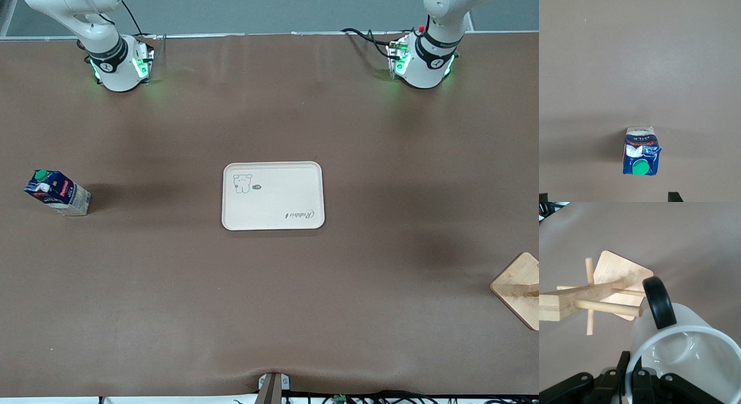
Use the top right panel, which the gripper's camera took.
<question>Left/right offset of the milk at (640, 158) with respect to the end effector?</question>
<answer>Best guess: 5 centimetres to the right.</answer>
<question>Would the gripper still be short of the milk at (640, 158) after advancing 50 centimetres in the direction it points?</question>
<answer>no</answer>
